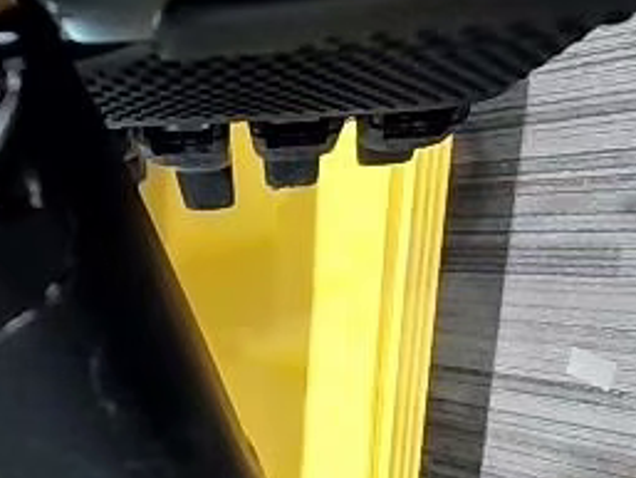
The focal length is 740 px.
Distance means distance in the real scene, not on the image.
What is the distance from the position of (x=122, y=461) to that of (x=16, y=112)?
3.0 cm

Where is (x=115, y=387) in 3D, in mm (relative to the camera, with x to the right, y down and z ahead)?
(-17, 12, 61)

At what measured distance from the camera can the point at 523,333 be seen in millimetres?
738

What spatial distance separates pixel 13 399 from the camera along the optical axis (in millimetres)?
56

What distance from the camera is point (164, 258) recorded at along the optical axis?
2.70 inches

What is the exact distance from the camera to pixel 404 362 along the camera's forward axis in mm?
585

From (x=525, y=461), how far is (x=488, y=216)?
242mm

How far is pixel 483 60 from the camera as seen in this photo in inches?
2.94

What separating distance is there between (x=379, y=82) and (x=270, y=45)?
18 millimetres

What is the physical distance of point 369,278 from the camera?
58.3cm

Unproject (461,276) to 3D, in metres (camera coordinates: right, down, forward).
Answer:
(0.143, 0.040, 0.783)

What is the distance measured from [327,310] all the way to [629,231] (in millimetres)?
273

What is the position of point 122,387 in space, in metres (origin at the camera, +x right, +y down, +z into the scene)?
(-0.017, 0.012, 0.061)

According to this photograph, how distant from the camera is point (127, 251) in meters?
0.062

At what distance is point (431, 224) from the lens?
0.593m

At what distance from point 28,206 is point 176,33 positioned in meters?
0.018

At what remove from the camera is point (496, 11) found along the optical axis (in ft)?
0.205
